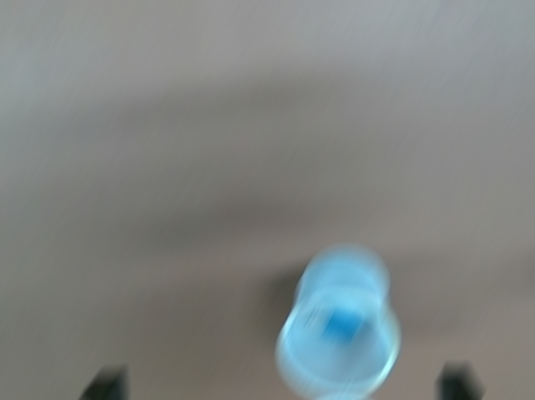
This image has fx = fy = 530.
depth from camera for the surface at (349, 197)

In this image, the depth of the surface at (349, 197) is roughly 47 centimeters.

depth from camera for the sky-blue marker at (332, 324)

Measured from the camera, the sky-blue marker at (332, 324) is 49 centimeters away.

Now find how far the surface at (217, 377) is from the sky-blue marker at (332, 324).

A straight line from the sky-blue marker at (332, 324) to the surface at (217, 377) would be 14 centimeters long.

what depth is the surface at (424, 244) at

The surface at (424, 244) has a depth from the camera of 47 centimeters.

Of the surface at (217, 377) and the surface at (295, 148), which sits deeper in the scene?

When the surface at (217, 377) and the surface at (295, 148) are compared by camera distance, the farther is the surface at (217, 377).

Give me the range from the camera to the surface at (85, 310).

The distance from the camera to the surface at (85, 310) comes out to 54 centimeters.

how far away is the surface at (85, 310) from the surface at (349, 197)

The surface at (349, 197) and the surface at (85, 310) sit about 28 centimeters from each other.

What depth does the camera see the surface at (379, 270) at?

The distance from the camera to the surface at (379, 270) comes out to 48 centimeters.

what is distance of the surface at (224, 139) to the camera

From the viewpoint of this photo, the surface at (224, 139) is 47 centimeters away.

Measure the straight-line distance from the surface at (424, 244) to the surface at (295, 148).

distance from the surface at (424, 244) to the surface at (295, 148) is roughly 15 centimeters

